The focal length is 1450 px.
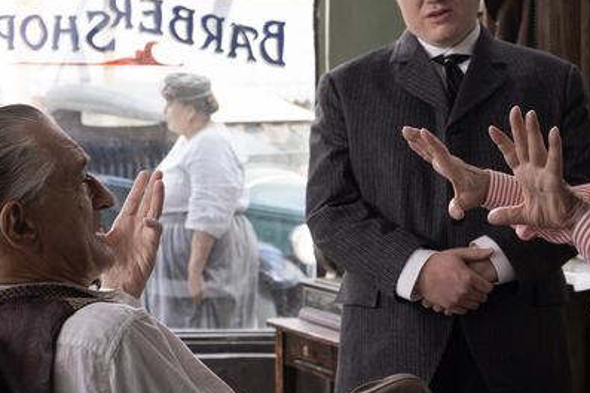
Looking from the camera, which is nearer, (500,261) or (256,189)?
(500,261)

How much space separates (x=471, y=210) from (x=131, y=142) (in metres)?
2.80

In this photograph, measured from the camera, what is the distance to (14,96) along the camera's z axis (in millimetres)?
5570

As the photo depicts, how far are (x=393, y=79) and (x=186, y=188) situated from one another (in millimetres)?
2546

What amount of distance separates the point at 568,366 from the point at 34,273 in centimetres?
140

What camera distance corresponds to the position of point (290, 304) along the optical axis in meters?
5.62

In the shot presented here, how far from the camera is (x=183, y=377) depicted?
188 cm

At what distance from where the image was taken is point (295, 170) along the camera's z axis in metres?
5.63

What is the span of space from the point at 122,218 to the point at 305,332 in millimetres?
2021

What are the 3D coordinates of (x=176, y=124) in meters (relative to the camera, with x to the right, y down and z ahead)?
(-0.45, -0.28, 5.58)

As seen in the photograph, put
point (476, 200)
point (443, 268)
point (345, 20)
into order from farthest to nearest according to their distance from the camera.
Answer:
point (345, 20)
point (443, 268)
point (476, 200)

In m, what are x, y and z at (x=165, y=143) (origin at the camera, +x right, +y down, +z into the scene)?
(-0.49, -0.20, 5.59)

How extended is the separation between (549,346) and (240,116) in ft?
9.27

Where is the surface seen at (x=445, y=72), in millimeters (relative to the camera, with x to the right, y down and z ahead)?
(315, -261, 3033)

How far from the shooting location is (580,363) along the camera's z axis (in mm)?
3865

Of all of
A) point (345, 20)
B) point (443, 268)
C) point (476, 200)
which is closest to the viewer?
point (476, 200)

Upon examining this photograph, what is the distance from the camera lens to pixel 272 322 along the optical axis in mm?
4701

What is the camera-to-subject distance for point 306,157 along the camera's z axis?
5.64 metres

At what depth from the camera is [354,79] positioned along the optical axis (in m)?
3.09

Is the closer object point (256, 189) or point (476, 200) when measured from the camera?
point (476, 200)

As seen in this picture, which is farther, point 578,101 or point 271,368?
point 271,368

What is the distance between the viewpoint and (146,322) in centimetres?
189

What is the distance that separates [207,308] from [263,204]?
17.9 inches
